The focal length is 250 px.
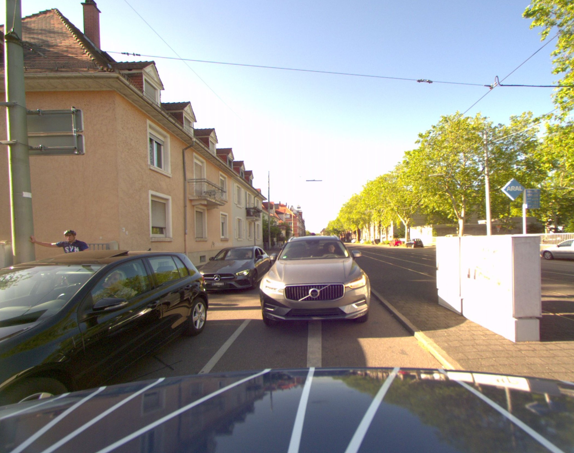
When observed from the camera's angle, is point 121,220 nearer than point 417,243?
Yes

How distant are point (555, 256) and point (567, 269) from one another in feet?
18.0

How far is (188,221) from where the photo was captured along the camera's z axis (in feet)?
49.7

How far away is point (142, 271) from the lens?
363 cm

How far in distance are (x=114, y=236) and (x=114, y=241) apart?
0.19 meters

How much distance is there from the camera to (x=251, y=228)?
97.6 feet

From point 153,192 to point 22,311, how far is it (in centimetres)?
968

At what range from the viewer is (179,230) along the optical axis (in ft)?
46.5

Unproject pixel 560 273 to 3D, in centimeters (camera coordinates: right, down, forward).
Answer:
(1072, 180, 861)

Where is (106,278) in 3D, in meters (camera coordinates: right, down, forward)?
(-1.98, 0.59, 2.98)

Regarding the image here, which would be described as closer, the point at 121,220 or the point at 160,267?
the point at 160,267

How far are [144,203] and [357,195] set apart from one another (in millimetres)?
70758

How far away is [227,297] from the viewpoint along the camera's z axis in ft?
26.0

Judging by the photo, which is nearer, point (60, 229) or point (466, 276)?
point (466, 276)

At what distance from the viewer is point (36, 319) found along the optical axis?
3486 mm

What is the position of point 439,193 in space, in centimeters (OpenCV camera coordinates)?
(2051, -442, 3172)

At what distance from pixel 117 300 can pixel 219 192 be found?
14.9 m

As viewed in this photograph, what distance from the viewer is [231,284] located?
7503mm

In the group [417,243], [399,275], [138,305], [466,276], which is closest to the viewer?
[138,305]

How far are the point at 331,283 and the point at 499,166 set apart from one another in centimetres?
3083

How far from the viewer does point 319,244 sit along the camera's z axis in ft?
19.1

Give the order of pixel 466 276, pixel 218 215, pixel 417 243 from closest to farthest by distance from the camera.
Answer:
pixel 466 276 < pixel 218 215 < pixel 417 243

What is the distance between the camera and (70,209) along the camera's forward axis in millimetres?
10196
